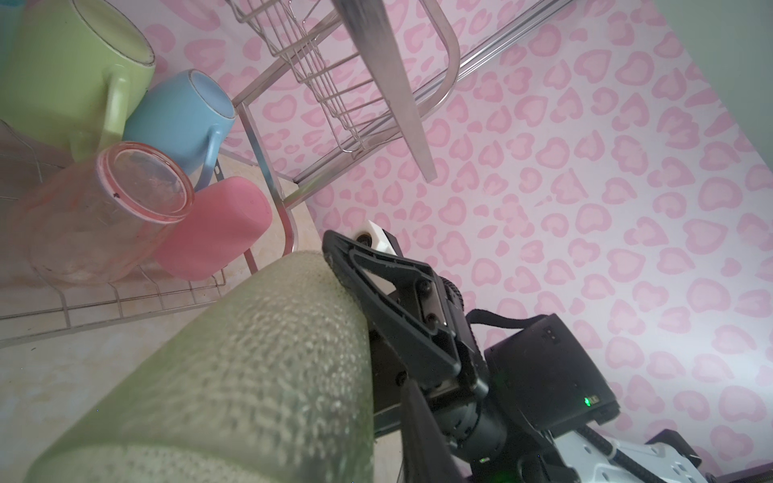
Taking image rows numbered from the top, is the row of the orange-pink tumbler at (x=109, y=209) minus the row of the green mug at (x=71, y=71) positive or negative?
positive
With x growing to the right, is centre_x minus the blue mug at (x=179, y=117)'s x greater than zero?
yes
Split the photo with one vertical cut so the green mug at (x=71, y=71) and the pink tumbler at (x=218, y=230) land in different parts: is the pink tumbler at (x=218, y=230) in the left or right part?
right
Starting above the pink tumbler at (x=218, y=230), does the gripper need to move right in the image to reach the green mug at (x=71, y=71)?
no
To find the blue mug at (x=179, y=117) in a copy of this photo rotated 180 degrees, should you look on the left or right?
right
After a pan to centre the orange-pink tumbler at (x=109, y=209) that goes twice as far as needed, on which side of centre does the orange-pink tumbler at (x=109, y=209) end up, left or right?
right
